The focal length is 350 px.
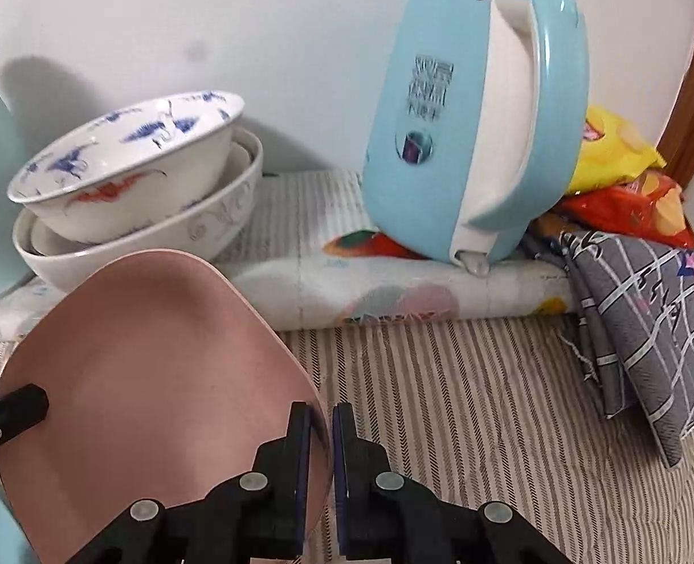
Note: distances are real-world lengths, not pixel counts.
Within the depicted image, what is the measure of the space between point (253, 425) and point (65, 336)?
103 mm

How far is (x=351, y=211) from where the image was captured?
1.010ft

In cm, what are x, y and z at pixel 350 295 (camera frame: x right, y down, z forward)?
(0.2, 0.8, 21.2)

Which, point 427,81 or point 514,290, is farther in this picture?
point 514,290

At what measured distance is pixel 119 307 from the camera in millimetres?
140

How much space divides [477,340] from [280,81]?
272 mm

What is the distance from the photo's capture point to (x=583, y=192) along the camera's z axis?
0.948ft

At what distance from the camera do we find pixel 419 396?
0.201 meters

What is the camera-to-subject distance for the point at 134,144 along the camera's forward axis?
0.258 meters

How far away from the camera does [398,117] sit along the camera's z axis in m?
0.216

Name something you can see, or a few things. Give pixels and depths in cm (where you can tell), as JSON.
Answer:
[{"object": "pink squarish plate", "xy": [155, 368], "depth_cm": 13.7}, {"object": "light blue electric kettle", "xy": [474, 118], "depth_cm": 18.3}, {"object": "grey checked cloth", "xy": [656, 329]}]

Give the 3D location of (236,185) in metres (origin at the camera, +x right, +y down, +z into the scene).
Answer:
(-0.062, -0.056, 0.188)

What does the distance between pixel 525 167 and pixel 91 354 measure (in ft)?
0.738

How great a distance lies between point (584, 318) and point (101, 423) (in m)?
0.312

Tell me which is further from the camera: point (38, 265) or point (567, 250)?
point (567, 250)

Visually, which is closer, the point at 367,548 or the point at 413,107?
the point at 367,548

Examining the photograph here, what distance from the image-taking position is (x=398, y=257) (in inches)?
10.23

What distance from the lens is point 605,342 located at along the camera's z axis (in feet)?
0.653
